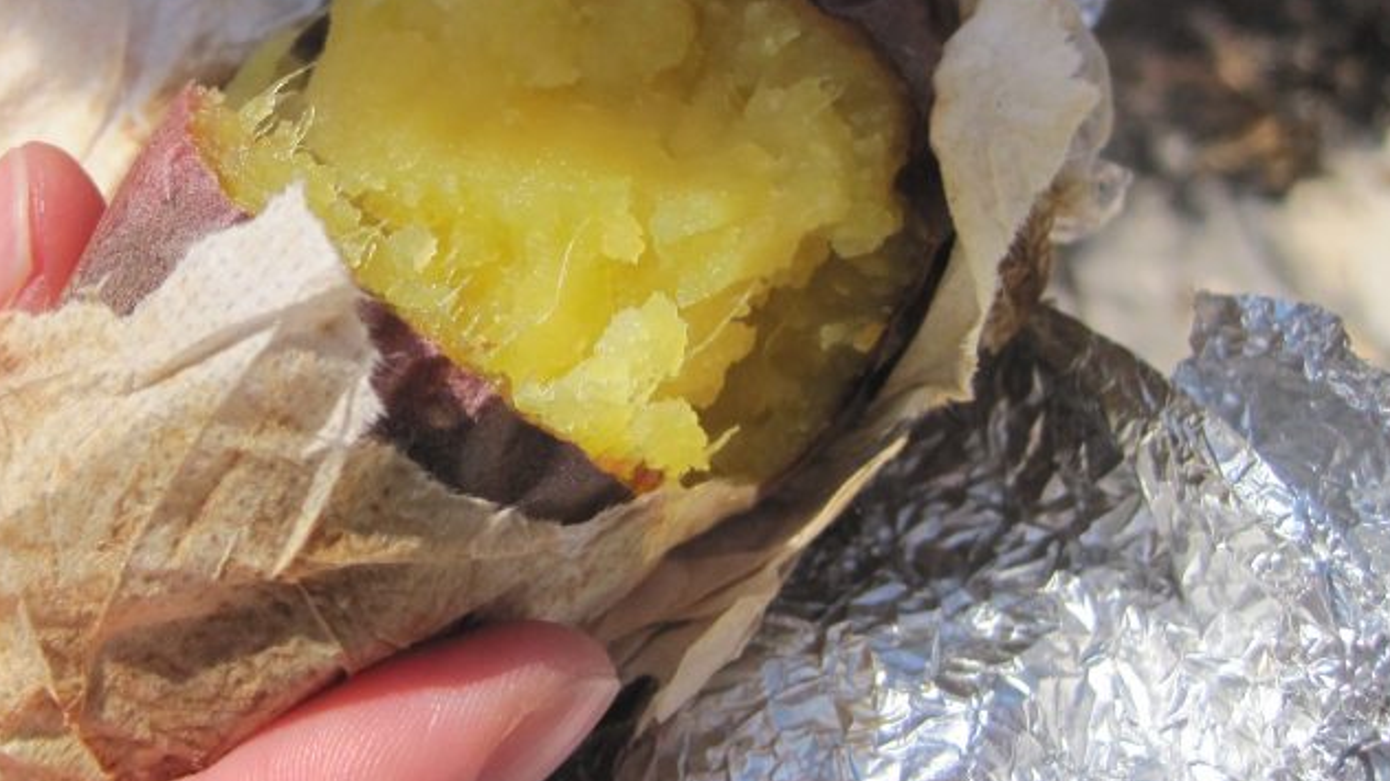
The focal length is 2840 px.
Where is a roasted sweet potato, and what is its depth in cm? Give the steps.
Pixel: (577, 185)
Endpoints: (183, 104), (927, 258)
Size in pixels = sqrt((927 - 183)**2 + (258 - 104)**2) = 760 px
Real size ~ 6.9 cm
Distance = focal length * real size / size in pixels = 2840 * 6.9 / 760 = 25.8 cm
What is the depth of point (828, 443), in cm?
27.1
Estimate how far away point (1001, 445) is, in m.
0.283
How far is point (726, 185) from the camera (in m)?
0.255
